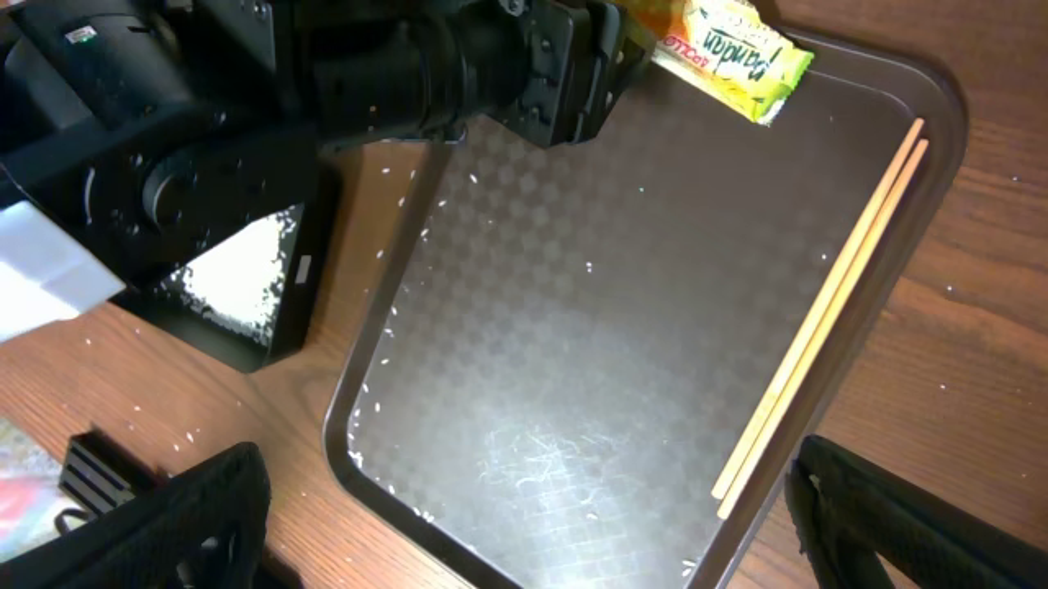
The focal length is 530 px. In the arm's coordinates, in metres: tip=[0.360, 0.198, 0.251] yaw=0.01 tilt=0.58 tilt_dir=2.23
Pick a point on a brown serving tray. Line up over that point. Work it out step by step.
Brown serving tray: at (595, 295)
Where the gripper would land: (671, 355)
Offset right in the image ≈ -0.050 m
Offset up in the image ≈ 0.038 m
Image right, in the arm's axes = (cos(yaw), sin(yaw)) = (cos(0.01), sin(0.01)) = (1.000, 0.010)
Image up, in the arm's axes = (-sin(yaw), cos(yaw)) = (-0.010, 1.000)
Move = offset right · image right + offset up · image up = -0.050 · (1.000, 0.010) + 0.038 · (-0.010, 1.000) = (-0.050, 0.037) m
Goal = tip + move = (0.360, 0.198) + (-0.050, 0.037) = (0.310, 0.235) m
Length of the move = √((-0.050)² + 0.037²) = 0.062 m
Lined up before the move (within 0.02 m)? 0.062 ≥ 0.02, so no
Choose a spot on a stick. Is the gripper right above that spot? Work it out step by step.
Stick: at (821, 305)
Where the gripper would land: (671, 355)
Offset right in the image ≈ 0.083 m
Offset up in the image ≈ 0.033 m
Image right, in the arm's axes = (cos(yaw), sin(yaw)) = (cos(0.01), sin(0.01)) = (1.000, 0.010)
Image up, in the arm's axes = (-sin(yaw), cos(yaw)) = (-0.010, 1.000)
Move = offset right · image right + offset up · image up = 0.083 · (1.000, 0.010) + 0.033 · (-0.010, 1.000) = (0.083, 0.034) m
Goal = tip + move = (0.360, 0.198) + (0.083, 0.034) = (0.443, 0.232) m
Length of the move = √(0.083² + 0.034²) = 0.090 m
Lined up (within 0.02 m)? 0.090 ≥ 0.02, so no
